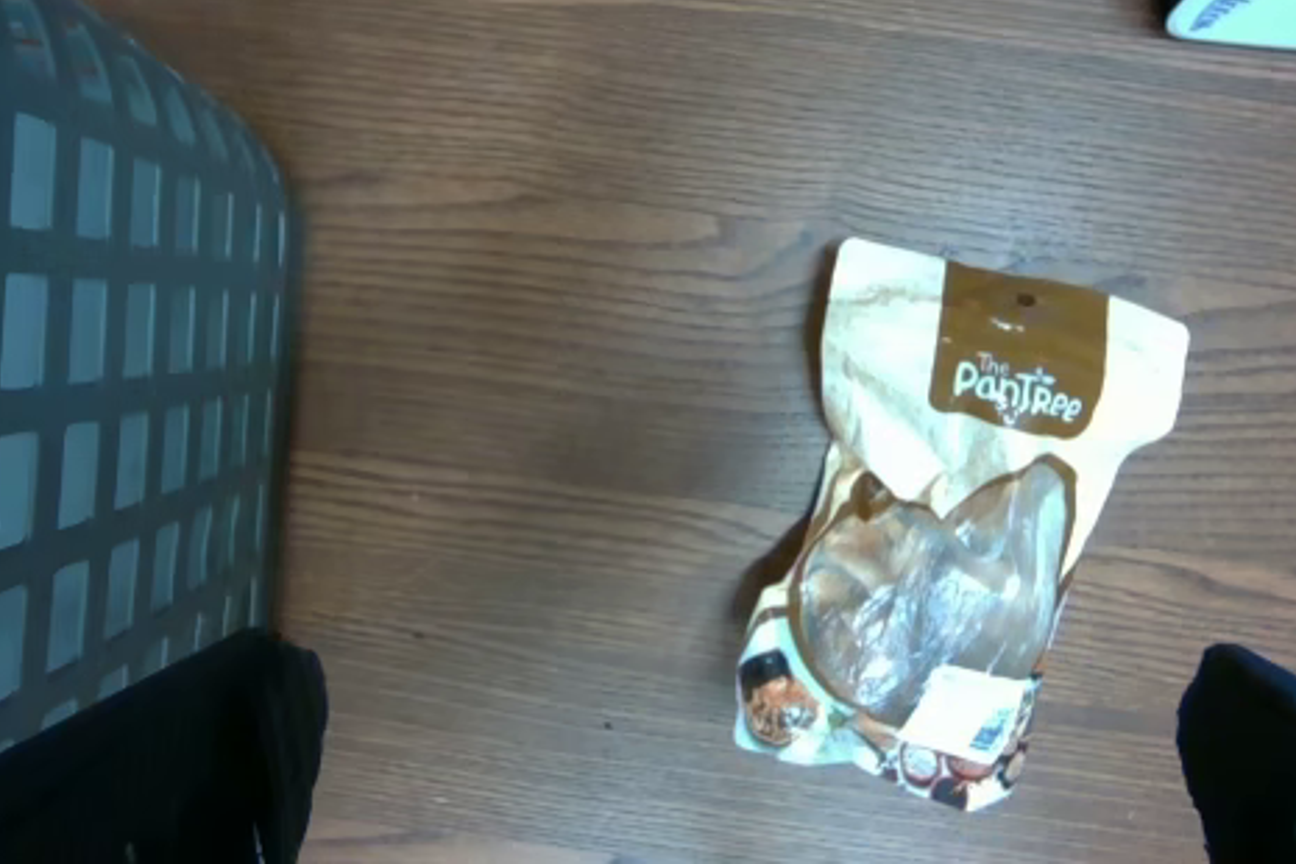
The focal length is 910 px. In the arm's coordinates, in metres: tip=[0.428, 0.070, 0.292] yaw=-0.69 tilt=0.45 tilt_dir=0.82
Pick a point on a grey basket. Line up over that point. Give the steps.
Grey basket: pixel (76, 235)
Spot straight below the gripper: (716, 435)
Error right in the image ≈ -0.158 m
Error up in the image ≈ 0.063 m
Image right, in the arm's axes = (cos(yaw), sin(yaw)) = (cos(-0.69), sin(-0.69)) = (0.771, -0.637)
Image up, in the arm's axes = (-sin(yaw), cos(yaw)) = (0.637, 0.771)
Move = error right × image right + error up × image up = -0.158 × (0.771, -0.637) + 0.063 × (0.637, 0.771) = (-0.082, 0.149) m
Target = tip + move = (0.428, 0.070) + (-0.082, 0.149) = (0.346, 0.219) m
Length of the move = √((-0.082)² + 0.149²) = 0.170 m
Lined up before moving (within 0.02 m)? 0.170 ≥ 0.02, so no
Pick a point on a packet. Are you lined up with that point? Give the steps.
Packet: pixel (999, 374)
Spot straight below the gripper: (716, 435)
Error right in the image ≈ 0.109 m
Error up in the image ≈ 0.029 m
Image right, in the arm's axes = (cos(yaw), sin(yaw)) = (cos(-0.69), sin(-0.69)) = (0.771, -0.637)
Image up, in the arm's axes = (-sin(yaw), cos(yaw)) = (0.637, 0.771)
Move = error right × image right + error up × image up = 0.109 × (0.771, -0.637) + 0.029 × (0.637, 0.771) = (0.103, -0.047) m
Target = tip + move = (0.428, 0.070) + (0.103, -0.047) = (0.531, 0.023) m
Length of the move = √(0.103² + (-0.047)²) = 0.113 m
Lined up (within 0.02 m)? 0.113 ≥ 0.02, so no
